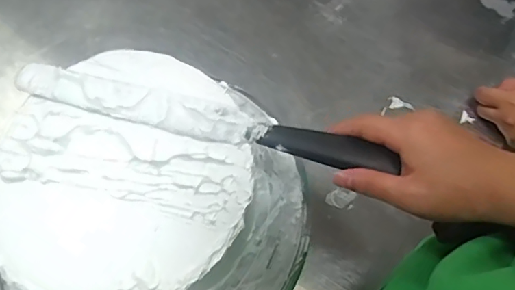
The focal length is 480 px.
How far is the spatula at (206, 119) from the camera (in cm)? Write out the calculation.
Opposite edges: (16, 76), (401, 166)
Real size ≈ 30.3 cm
Apparent size = √((401 - 16)² + (166 - 76)²) = 395 px
Depth = focal length × real size / apparent size = 480 × 30.3 / 395 = 36.8 cm
